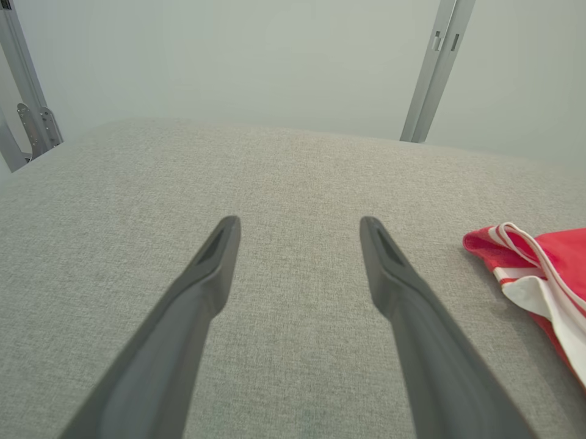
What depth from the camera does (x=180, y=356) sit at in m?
0.064

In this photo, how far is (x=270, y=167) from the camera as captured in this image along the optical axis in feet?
1.118

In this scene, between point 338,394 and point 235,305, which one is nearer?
point 338,394

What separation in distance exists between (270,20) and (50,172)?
54.7 centimetres

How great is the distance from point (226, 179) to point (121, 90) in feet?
2.124

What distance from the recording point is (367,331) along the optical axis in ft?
0.645

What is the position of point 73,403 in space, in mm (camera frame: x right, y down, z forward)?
(-118, 99, 157)

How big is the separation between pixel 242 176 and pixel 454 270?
0.219 meters

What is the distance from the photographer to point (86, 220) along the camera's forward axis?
25.5 cm

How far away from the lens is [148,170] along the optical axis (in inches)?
12.64

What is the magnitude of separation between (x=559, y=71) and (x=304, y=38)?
598 millimetres

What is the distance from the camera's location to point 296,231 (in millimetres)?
257

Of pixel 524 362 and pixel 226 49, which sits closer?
pixel 524 362

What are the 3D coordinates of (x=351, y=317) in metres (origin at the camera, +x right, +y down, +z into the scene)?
(0.039, 0.066, 0.202)

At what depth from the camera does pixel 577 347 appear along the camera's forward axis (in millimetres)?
173

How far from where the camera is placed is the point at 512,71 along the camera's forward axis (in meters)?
0.666

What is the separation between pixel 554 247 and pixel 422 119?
1.997ft

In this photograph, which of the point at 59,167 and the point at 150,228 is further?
the point at 59,167

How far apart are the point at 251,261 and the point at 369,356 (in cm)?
10.5

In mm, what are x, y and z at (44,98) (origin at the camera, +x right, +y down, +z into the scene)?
(-681, -332, 772)

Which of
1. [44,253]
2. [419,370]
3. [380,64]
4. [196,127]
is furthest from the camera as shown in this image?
[380,64]

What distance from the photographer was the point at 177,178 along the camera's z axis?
1.021 feet

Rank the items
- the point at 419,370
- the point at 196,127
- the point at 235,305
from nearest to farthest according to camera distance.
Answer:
the point at 419,370 < the point at 235,305 < the point at 196,127
